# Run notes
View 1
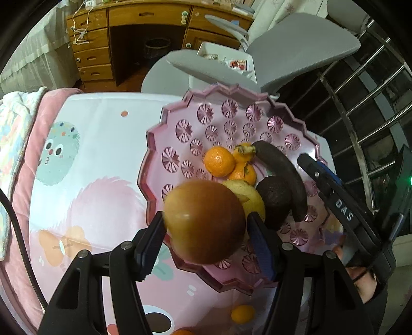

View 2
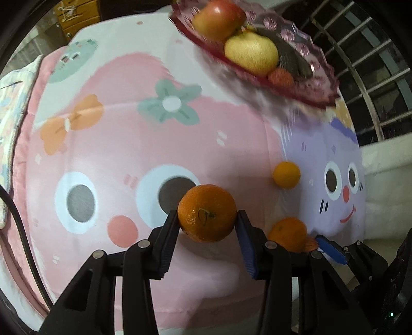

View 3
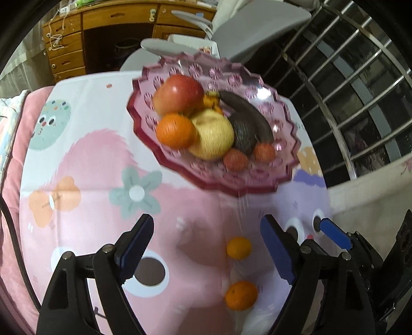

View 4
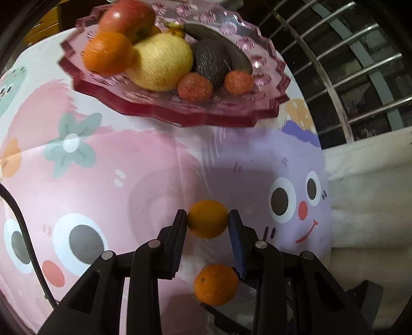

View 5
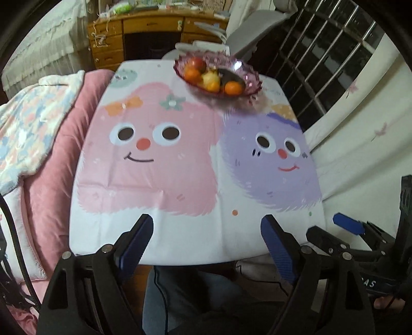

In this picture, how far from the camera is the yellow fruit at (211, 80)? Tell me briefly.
About 36.9 centimetres from the camera.
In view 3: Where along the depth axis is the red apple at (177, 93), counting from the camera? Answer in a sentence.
I'd estimate 16.3 centimetres.
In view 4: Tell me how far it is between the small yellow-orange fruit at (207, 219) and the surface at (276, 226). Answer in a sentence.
That's roughly 13.6 centimetres.
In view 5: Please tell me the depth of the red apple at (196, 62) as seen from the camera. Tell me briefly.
Approximately 36.2 centimetres.
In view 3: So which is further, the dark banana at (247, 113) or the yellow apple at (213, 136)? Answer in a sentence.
The farther one is the dark banana.
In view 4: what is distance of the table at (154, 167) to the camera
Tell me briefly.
Around 14.8 centimetres.
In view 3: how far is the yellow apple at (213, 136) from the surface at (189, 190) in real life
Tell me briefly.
Looks like 8.2 centimetres.
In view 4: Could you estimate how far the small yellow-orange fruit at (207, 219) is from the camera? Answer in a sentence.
Its depth is about 11.1 centimetres.
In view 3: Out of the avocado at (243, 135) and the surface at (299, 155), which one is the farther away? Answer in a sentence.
It's the surface at (299, 155).
